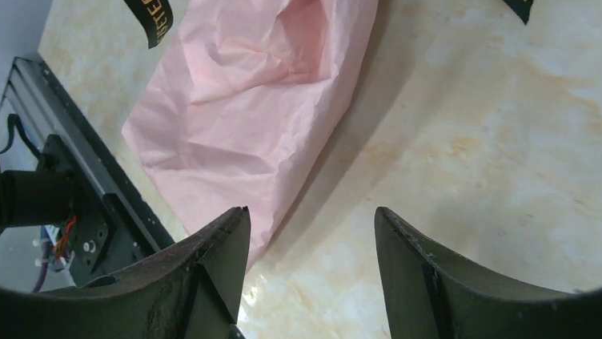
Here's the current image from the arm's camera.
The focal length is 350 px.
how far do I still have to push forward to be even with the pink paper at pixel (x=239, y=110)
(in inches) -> 3.0
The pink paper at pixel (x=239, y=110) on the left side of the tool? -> Yes
